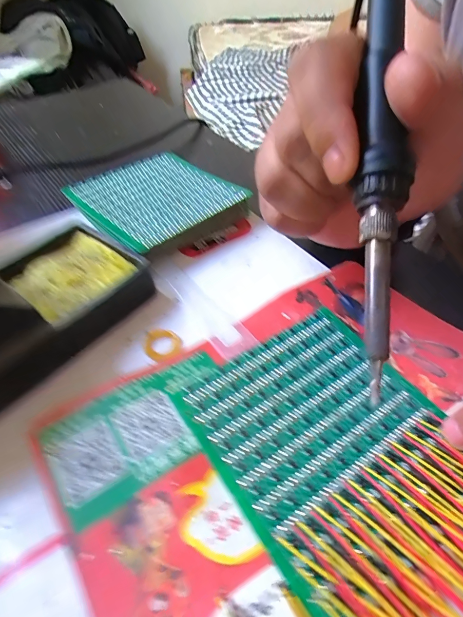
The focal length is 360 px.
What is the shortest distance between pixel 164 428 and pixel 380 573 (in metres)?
0.091

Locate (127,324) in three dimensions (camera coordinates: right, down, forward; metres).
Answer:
(-0.057, 0.009, 0.202)

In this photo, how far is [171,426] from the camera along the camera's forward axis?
0.154 m

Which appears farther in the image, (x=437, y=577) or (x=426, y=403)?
(x=426, y=403)

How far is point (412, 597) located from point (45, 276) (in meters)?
0.213

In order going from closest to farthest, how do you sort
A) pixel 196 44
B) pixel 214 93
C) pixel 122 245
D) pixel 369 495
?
1. pixel 369 495
2. pixel 122 245
3. pixel 214 93
4. pixel 196 44

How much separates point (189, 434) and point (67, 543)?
0.182 ft

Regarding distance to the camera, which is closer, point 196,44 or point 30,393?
point 30,393

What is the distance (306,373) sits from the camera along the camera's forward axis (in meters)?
0.170

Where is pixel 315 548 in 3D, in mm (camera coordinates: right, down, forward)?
(29, 82, 124)

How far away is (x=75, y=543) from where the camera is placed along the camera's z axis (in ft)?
0.419

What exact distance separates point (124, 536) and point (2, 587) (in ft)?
0.135

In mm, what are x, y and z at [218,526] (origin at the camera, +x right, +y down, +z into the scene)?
(-4, 78, 130)

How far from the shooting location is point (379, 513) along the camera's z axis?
0.434 feet

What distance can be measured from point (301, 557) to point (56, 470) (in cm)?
9.5

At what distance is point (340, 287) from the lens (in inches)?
8.47

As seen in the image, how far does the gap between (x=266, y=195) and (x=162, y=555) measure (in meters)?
0.144

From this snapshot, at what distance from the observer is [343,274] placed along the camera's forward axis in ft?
0.728

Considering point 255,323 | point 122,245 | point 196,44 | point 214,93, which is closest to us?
point 255,323

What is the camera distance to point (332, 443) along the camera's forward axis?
5.87 inches

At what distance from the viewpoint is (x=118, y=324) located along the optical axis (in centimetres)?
20.2

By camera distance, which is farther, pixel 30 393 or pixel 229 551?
pixel 30 393

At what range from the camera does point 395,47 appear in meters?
0.132
